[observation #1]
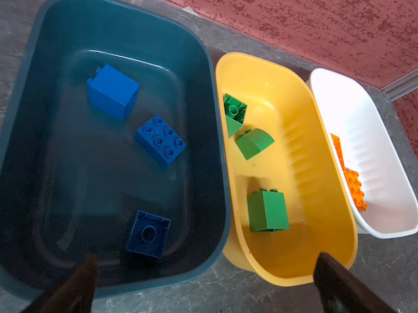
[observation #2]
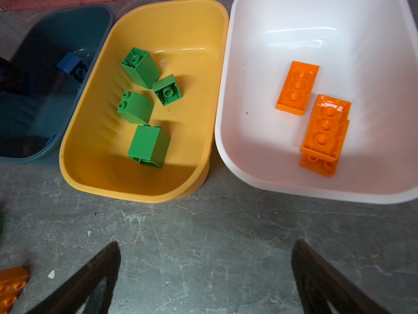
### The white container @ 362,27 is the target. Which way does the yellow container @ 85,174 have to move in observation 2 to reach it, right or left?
Right

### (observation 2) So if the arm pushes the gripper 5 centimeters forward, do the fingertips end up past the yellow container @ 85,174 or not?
No

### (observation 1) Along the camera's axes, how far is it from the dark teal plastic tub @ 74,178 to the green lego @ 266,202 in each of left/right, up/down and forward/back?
Right by 18.9 centimeters, down by 3.3 centimeters, forward by 4.5 centimeters

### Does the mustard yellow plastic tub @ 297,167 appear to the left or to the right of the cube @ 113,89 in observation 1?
Right

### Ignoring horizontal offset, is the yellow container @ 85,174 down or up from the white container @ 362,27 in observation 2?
Down

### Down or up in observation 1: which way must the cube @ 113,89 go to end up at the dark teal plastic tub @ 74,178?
Down

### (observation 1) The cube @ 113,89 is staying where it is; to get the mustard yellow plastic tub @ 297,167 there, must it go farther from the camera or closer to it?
Closer

